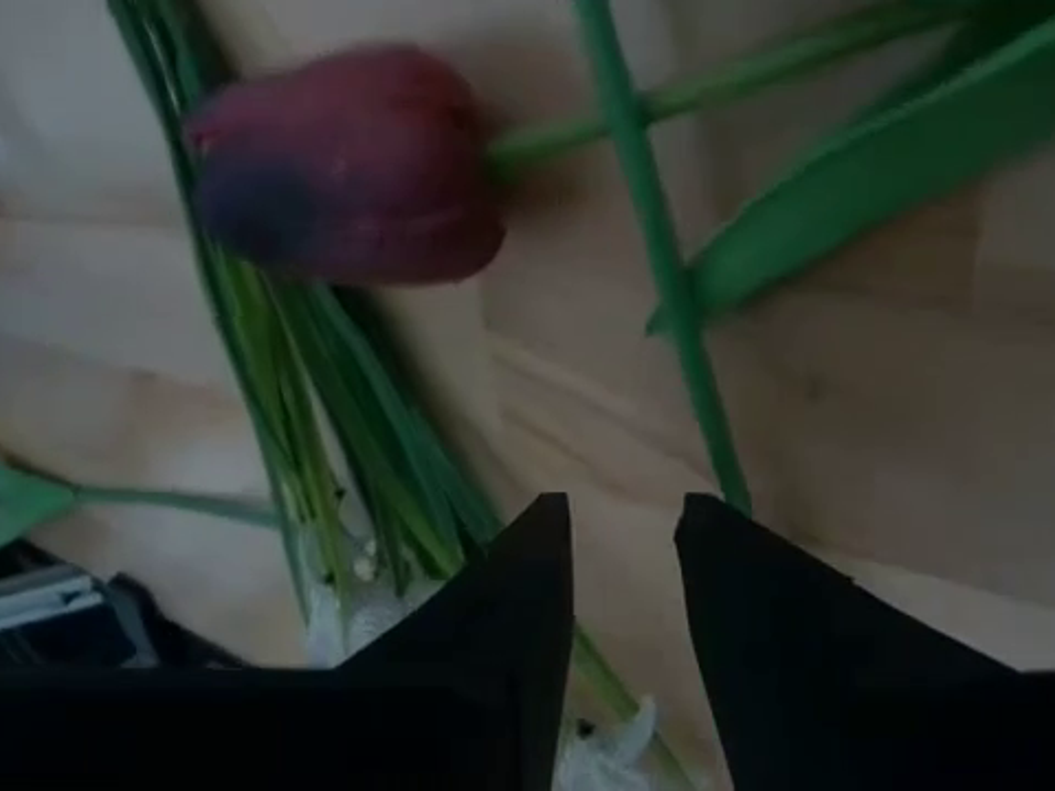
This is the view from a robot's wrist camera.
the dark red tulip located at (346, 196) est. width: 2.9 cm.
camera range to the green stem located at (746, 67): 8.8 cm.
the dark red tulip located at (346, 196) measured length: 4.1 cm.
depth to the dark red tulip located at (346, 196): 9.3 cm.
